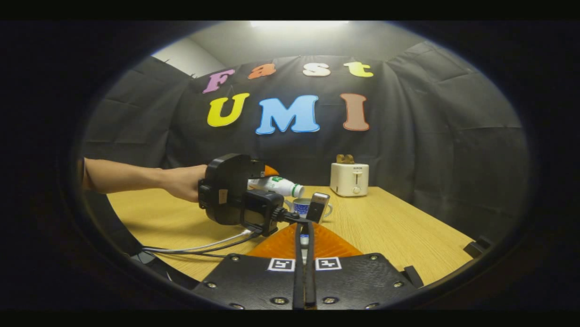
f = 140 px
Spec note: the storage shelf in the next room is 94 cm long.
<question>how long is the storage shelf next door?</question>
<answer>94 cm</answer>
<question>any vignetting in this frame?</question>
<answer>Yes, the corners and edges go black around a rounded fisheye view.</answer>
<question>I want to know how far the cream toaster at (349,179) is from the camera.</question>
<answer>54.9 centimeters</answer>
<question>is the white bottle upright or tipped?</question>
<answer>It's tipped over at an angle, close to the cup.</answer>
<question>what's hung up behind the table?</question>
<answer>A dark cloth backdrop with colourful letters on it.</answer>
